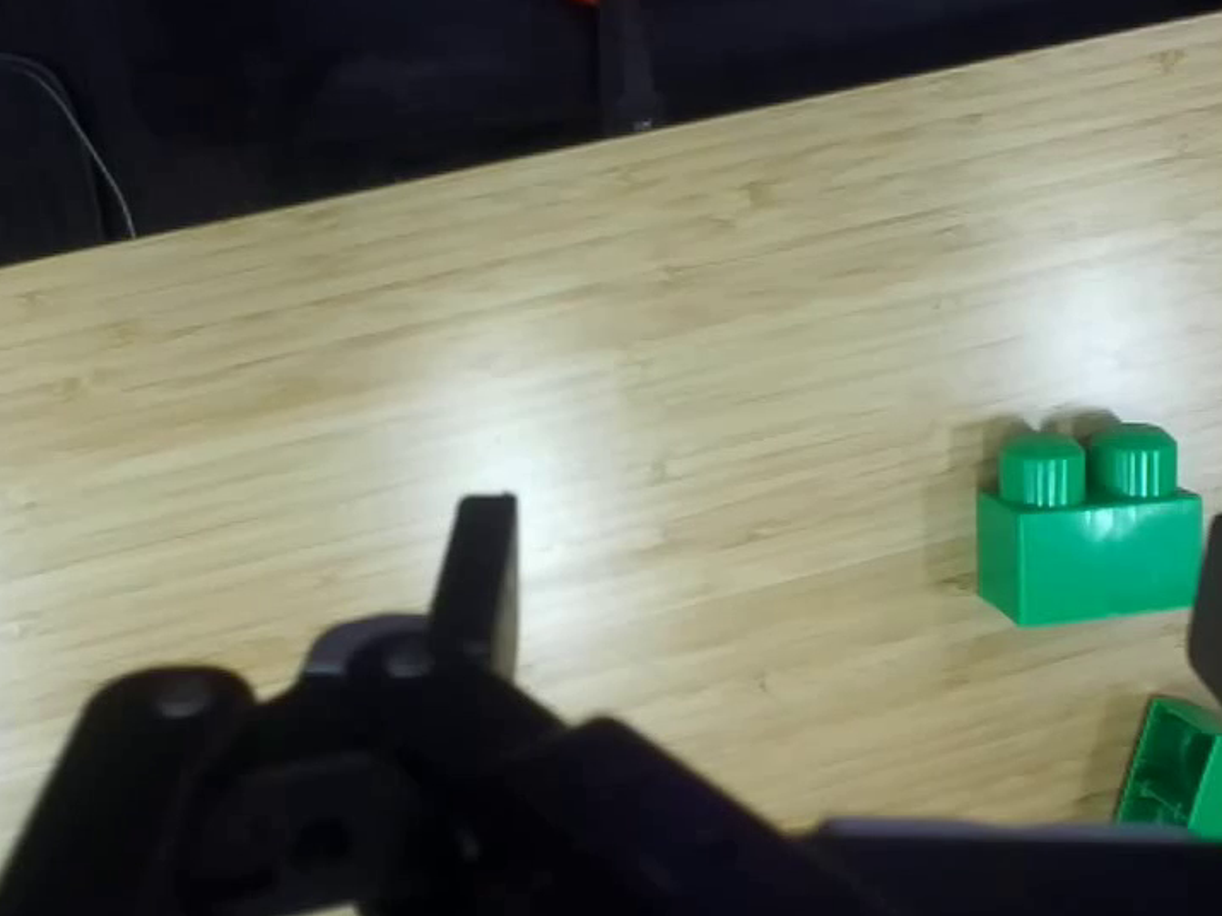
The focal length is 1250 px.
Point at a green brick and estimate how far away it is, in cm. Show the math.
Location: (1092, 516)
Edge pixels: (977, 536), (1202, 512)
Apparent size = sqrt((1202 - 977)^2 + (536 - 512)^2) = 226 px
Real size ≈ 7.1 cm
Depth = focal length * real size / apparent size = 1250 * 7.1 / 226 = 39.3 cm
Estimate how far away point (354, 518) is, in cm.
39.9
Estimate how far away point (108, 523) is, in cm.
38.8
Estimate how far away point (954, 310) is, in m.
0.417
